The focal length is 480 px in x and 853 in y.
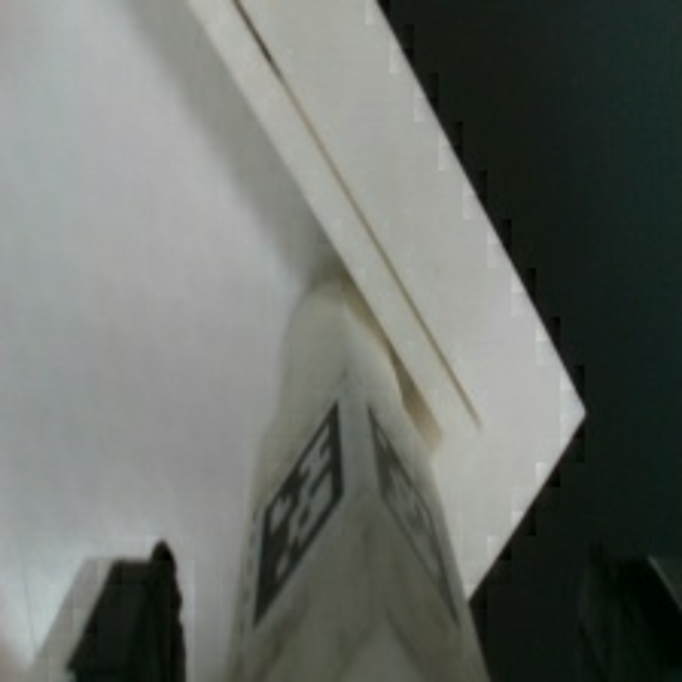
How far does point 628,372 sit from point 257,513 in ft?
0.412

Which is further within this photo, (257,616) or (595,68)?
(595,68)

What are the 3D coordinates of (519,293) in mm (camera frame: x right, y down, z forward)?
(43, -6, 119)

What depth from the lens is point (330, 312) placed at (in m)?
0.124

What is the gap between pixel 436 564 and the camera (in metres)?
0.084

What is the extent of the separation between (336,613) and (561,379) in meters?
0.087

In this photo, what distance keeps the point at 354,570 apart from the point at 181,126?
0.095 meters

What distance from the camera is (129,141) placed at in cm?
13.0

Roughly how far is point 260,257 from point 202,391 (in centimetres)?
2.9

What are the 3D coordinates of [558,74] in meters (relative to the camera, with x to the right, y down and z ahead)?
(0.060, -0.042, 0.137)

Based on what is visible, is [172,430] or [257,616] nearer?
[257,616]

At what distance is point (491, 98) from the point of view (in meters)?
0.137

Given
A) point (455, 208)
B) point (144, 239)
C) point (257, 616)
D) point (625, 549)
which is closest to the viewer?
point (257, 616)

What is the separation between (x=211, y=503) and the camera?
0.498 ft

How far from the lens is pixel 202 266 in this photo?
138 millimetres

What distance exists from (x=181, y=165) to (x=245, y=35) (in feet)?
0.129

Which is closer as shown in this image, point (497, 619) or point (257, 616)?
point (257, 616)

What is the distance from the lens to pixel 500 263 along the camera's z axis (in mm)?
117

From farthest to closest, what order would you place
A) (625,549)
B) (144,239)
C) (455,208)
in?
(625,549) → (144,239) → (455,208)

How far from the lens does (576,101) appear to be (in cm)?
13.9

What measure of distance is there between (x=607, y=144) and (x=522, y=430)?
0.188 ft

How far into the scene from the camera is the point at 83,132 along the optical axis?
0.128m

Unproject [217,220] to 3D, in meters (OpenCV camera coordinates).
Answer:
(-0.036, -0.018, 0.136)
